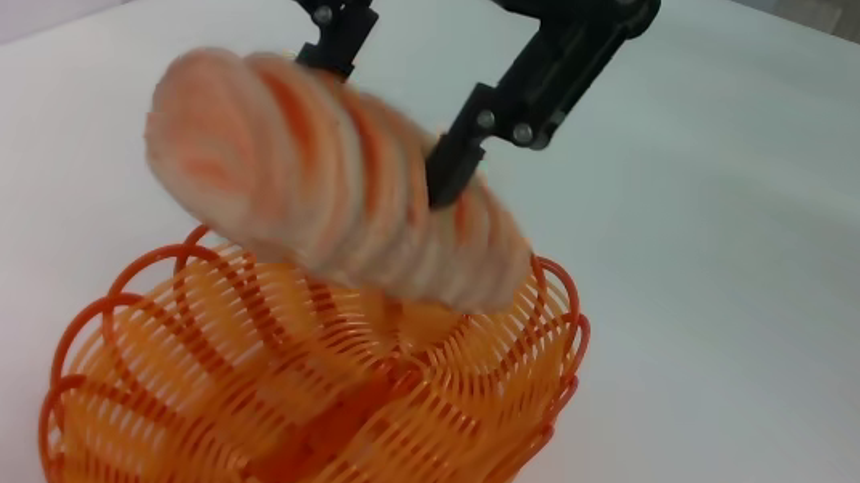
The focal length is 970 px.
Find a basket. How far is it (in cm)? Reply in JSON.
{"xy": [247, 401], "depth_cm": 30.2}
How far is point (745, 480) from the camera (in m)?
0.335
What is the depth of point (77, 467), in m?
0.245
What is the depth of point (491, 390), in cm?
33.1
